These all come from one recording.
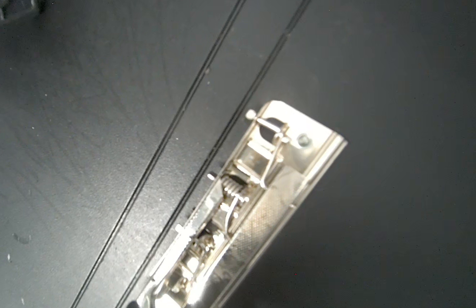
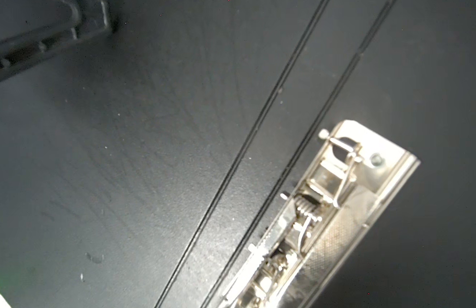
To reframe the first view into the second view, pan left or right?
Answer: Left.
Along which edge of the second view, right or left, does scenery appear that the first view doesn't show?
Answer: Left.
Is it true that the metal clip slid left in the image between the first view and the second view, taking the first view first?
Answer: No.
